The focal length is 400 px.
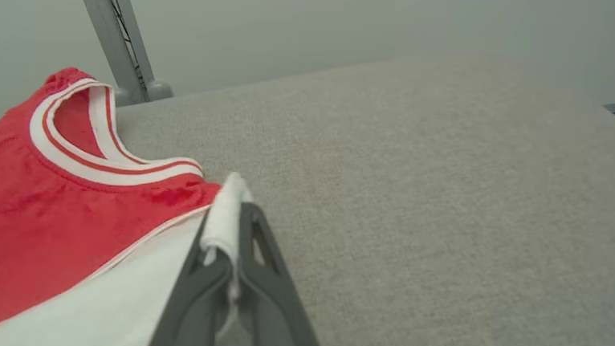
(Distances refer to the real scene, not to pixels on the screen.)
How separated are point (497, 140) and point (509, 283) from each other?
117mm

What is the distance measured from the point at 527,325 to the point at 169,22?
569 mm

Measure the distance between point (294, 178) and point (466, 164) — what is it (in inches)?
4.29

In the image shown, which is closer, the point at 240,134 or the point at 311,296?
the point at 311,296

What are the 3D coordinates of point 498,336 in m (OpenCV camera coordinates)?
(0.083, 0.072, 0.184)

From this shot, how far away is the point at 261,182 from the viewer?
9.98 inches

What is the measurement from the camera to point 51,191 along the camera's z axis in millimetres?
216

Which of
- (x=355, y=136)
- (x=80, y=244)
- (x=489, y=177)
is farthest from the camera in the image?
(x=355, y=136)

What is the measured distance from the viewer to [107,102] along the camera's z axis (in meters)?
0.296

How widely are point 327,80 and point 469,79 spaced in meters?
0.115

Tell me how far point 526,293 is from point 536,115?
0.161 meters

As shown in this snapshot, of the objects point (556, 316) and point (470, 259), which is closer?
point (556, 316)

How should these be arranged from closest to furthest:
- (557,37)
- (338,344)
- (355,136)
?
(338,344), (355,136), (557,37)

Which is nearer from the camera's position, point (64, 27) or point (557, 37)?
point (64, 27)

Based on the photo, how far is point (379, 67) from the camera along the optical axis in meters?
0.382

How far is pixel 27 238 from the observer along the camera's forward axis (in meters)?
0.203

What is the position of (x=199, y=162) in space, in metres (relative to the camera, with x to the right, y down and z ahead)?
(-0.076, -0.008, 0.271)

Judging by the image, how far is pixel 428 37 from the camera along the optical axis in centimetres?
66.0

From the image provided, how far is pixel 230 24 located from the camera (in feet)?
1.941

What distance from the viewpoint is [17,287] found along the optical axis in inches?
7.34

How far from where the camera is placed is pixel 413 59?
15.41 inches

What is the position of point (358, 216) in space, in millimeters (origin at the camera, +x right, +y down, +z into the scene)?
(28, 25, 233)

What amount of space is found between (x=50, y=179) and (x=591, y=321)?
0.958ft
